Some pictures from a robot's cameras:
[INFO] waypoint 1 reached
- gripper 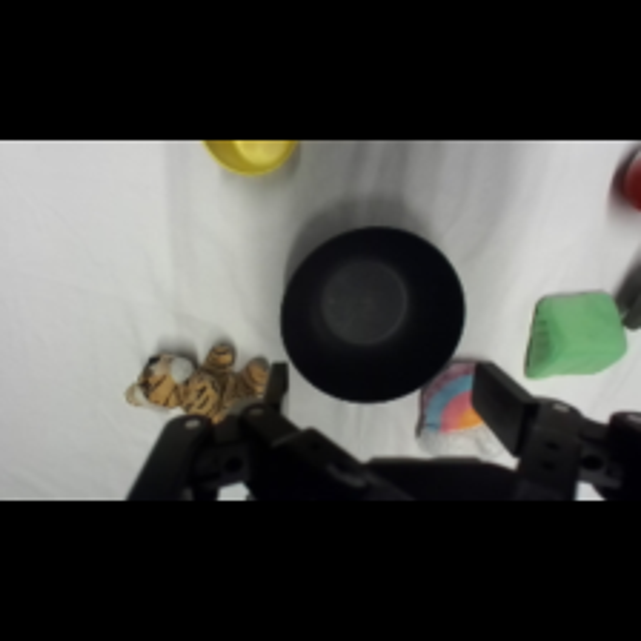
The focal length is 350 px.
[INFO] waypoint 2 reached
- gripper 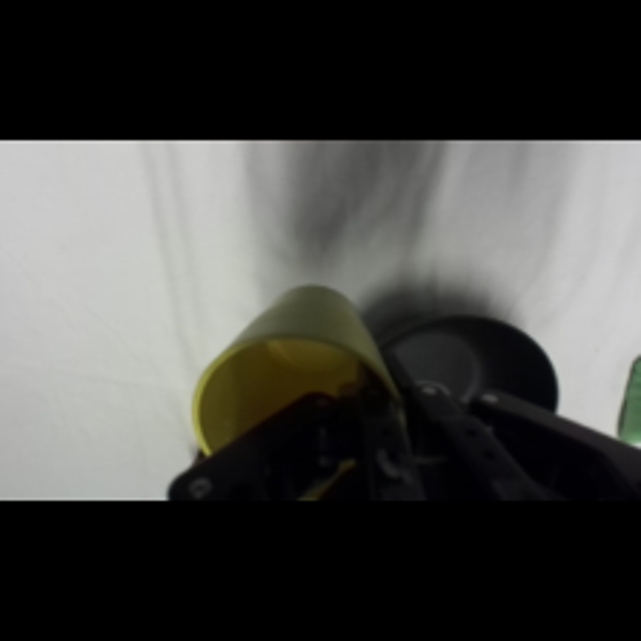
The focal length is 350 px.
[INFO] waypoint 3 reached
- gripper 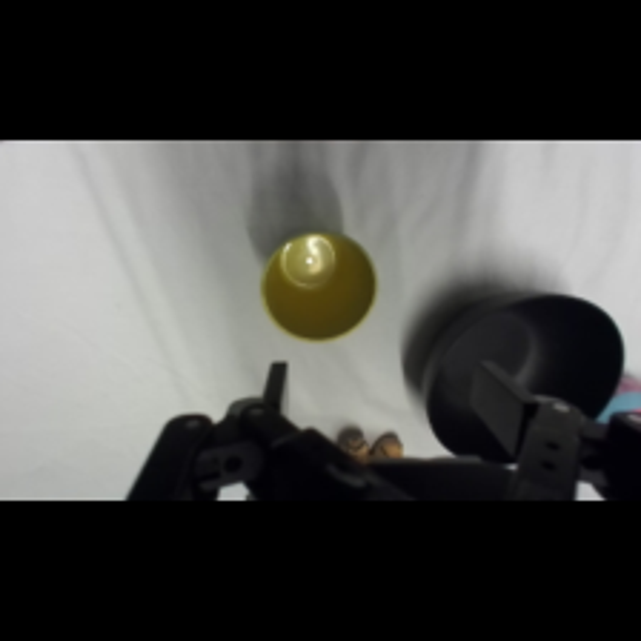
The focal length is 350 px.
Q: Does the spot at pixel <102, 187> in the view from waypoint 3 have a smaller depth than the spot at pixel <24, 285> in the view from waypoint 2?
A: yes
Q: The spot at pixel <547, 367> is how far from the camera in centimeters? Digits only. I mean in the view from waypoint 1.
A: 39.5
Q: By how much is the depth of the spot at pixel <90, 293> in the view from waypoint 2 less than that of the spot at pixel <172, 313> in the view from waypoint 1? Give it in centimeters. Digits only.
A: 6.8
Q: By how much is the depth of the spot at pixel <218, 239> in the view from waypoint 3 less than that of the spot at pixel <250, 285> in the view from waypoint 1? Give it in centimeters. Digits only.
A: 9.1
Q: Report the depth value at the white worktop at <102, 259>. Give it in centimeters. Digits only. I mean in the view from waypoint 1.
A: 37.1
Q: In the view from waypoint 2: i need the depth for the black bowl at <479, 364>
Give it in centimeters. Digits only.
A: 32.9
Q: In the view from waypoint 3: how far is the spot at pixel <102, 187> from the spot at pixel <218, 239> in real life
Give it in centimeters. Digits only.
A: 9.4
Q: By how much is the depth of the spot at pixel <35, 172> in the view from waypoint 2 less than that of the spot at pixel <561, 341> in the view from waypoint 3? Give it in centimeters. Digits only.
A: 4.9
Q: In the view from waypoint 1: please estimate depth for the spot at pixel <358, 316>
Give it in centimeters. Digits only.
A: 38.6
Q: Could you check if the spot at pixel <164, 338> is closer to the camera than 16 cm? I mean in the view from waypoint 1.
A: no
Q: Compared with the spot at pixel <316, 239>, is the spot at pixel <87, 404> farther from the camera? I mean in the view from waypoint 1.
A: yes
